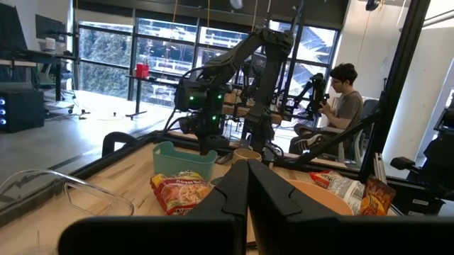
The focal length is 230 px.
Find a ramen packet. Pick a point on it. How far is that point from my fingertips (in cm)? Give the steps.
Where the fingertips would meet: at (249, 170), depth ≈ 11.0 cm
Ramen packet: at (181, 190), depth ≈ 42.2 cm
Forward = object depth - fingertip depth = 42.2 - 11.0 = 31.2 cm
Right of the fingertips ≈ -9.5 cm
Down from the fingertips ≈ 9.1 cm
Total distance = sqrt(forward^2 + right^2 + down^2) = sqrt(31.2^2 + (-9.5)^2 + 9.1^2) = 33.9 cm
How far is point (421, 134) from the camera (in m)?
3.36
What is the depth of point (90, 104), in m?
4.51
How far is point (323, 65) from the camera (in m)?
4.04
